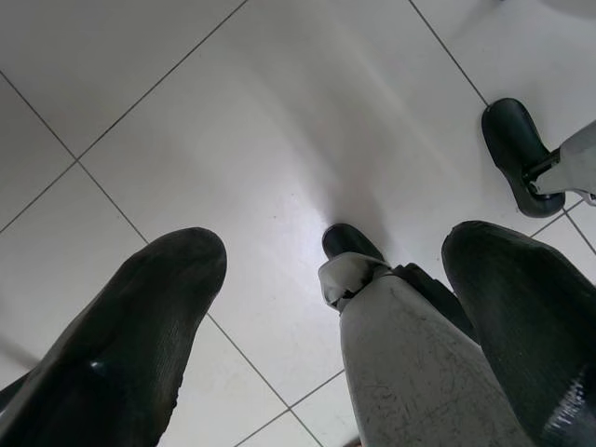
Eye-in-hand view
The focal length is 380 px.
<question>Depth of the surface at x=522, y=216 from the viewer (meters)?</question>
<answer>Roughly 0.601 meters from the viewpoint.</answer>
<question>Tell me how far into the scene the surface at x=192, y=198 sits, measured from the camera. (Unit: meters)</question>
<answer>Looks like 0.628 meters.</answer>
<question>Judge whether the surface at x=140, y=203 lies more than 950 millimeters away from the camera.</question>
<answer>No.</answer>
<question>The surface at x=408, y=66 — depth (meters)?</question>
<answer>I'd say 0.580 meters.</answer>
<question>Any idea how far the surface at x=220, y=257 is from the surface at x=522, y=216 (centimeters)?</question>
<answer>That's roughly 62.9 centimeters.</answer>
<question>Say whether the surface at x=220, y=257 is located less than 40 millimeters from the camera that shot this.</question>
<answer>No.</answer>
